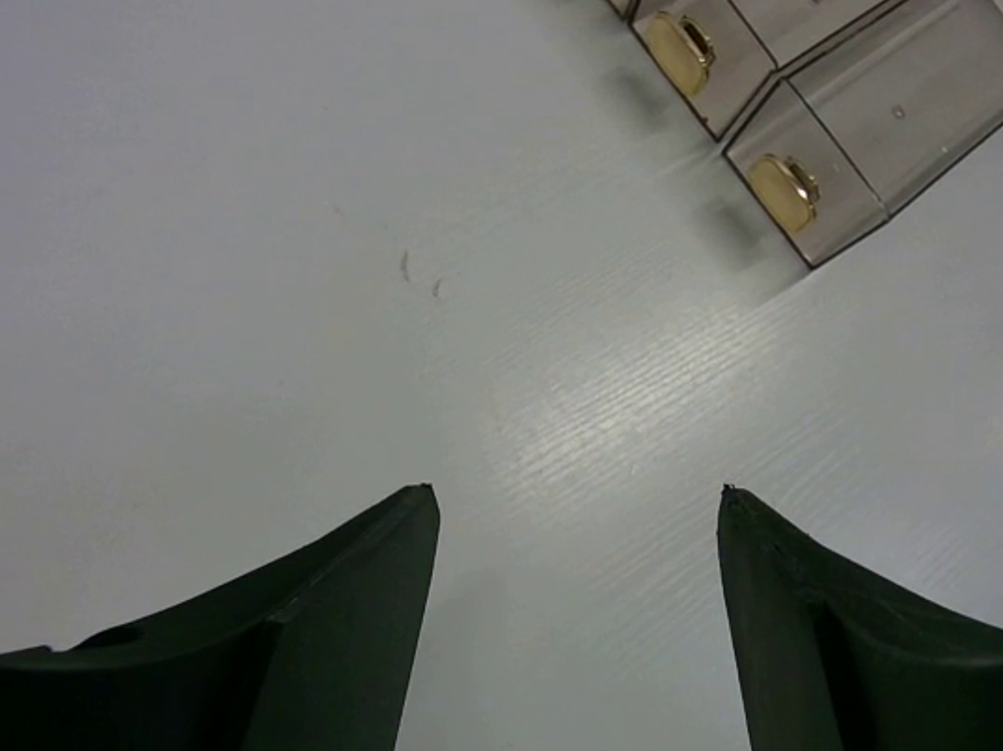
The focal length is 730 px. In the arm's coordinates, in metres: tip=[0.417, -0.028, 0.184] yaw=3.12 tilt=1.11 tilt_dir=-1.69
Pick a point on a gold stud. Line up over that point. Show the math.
Gold stud: pixel (677, 41)
Going straight down, the gripper lands at: (506, 548)
Gap right in the image ≈ 0.069 m
Gap up in the image ≈ 0.227 m
Image right, in the arm's axes = (cos(yaw), sin(yaw)) = (cos(3.12), sin(3.12)) = (-1.000, 0.022)
Image up, in the arm's axes = (-sin(yaw), cos(yaw)) = (-0.022, -1.000)
Move = gap right × image right + gap up × image up = 0.069 × (-1.000, 0.022) + 0.227 × (-0.022, -1.000) = (-0.074, -0.225) m
Goal = tip + move = (0.417, -0.028) + (-0.074, -0.225) = (0.343, -0.253) m
Distance to move = √((-0.074)² + (-0.225)²) = 0.237 m
Already lined up (within 0.02 m)? 0.237 ≥ 0.02, so no
